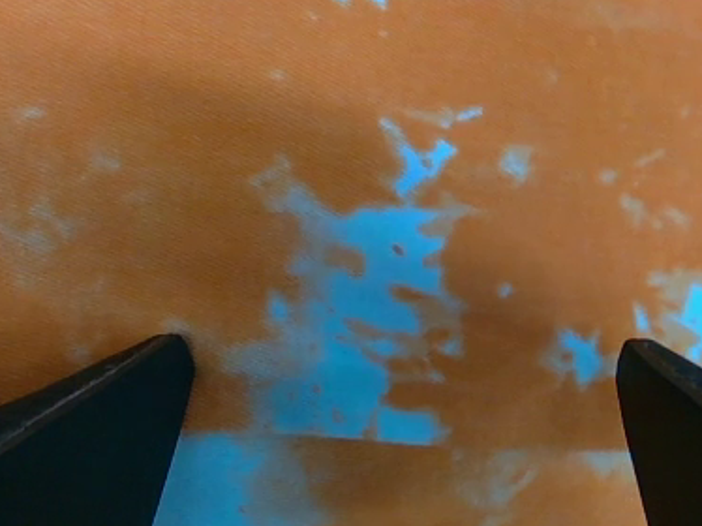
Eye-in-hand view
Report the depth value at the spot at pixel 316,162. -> 15.3cm from the camera.
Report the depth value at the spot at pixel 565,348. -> 16.8cm from the camera.
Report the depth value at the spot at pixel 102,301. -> 15.1cm from the camera.
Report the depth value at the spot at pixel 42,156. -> 14.6cm from the camera.
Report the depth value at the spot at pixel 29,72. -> 14.3cm from the camera.
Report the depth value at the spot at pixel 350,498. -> 16.5cm from the camera.
